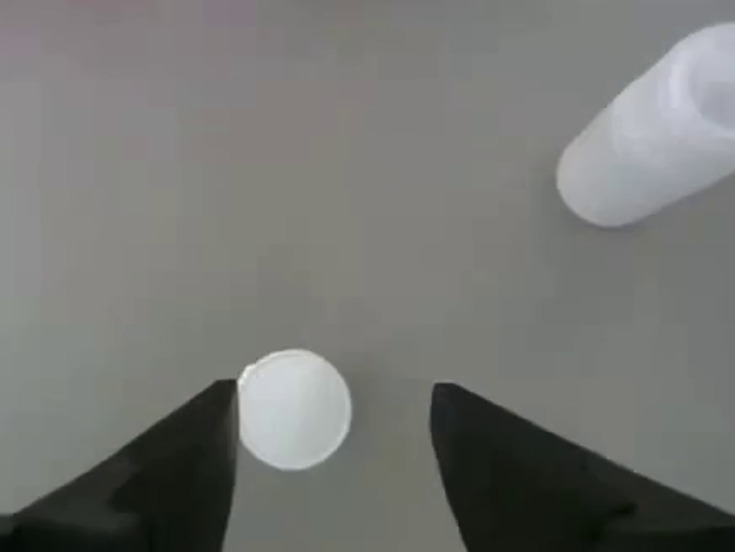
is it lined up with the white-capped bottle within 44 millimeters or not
no
